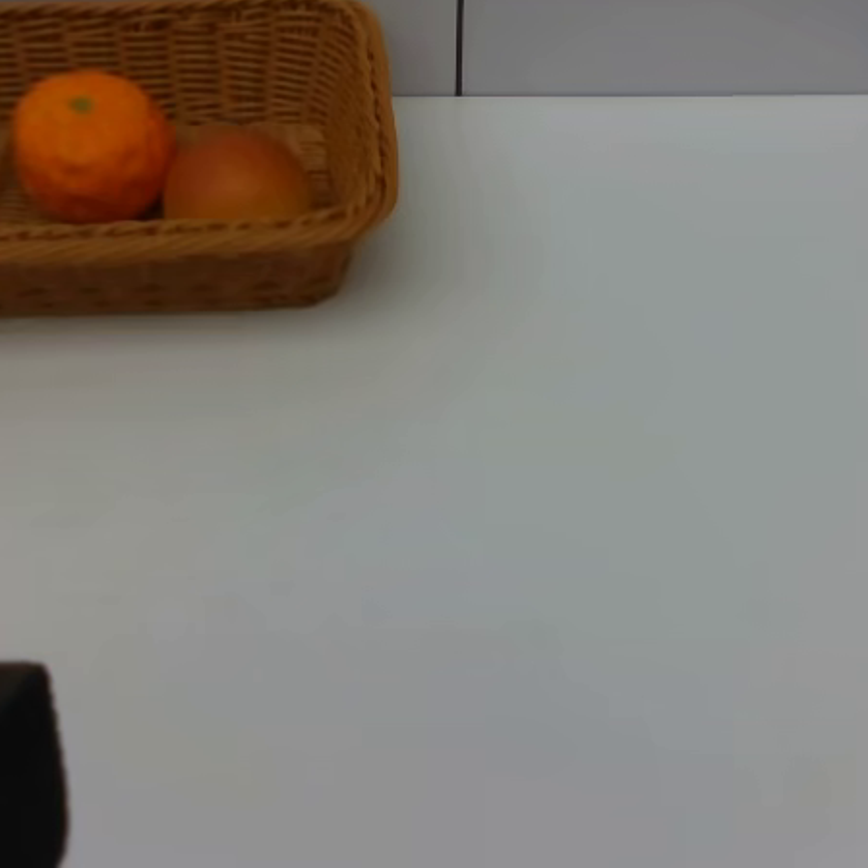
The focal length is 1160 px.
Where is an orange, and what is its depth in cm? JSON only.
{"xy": [91, 138], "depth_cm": 52.1}
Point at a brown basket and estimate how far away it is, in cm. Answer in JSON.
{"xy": [289, 64], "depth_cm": 61.3}
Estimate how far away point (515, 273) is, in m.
0.562
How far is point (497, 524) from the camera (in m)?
0.457
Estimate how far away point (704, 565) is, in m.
0.445
